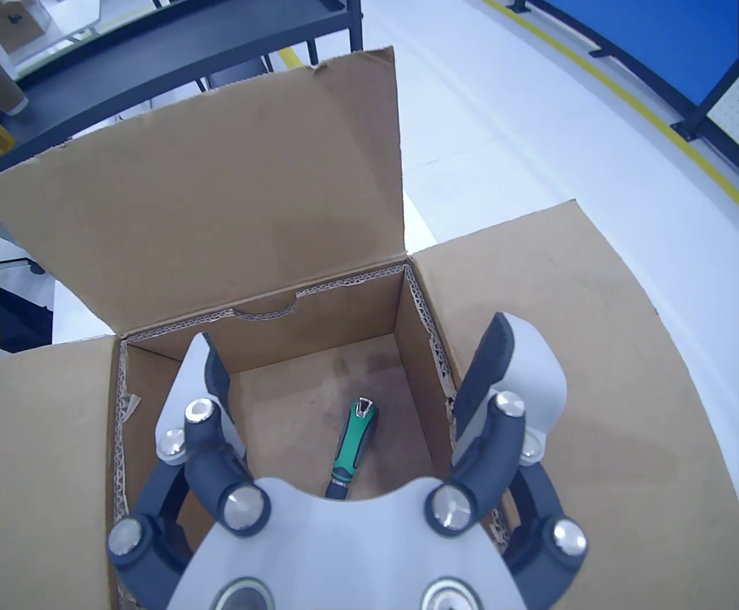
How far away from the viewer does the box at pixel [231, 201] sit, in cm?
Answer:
15.5
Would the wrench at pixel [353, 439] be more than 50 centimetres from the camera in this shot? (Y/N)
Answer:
N
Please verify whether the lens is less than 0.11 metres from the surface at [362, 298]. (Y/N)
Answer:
N
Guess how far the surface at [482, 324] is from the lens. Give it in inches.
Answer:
6.9
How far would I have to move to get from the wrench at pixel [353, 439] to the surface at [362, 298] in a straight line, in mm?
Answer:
143
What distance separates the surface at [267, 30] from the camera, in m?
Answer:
0.470
